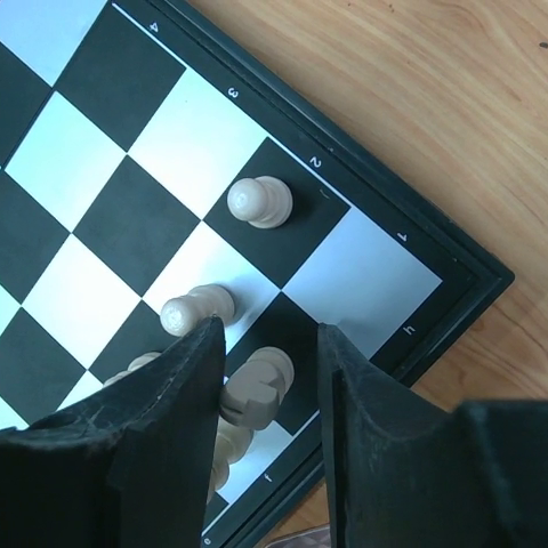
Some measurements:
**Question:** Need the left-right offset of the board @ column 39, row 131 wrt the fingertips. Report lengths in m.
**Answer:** Left 0.083 m

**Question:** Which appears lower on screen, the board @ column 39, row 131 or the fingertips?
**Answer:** The fingertips

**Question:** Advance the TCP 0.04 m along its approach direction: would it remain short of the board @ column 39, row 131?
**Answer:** Yes

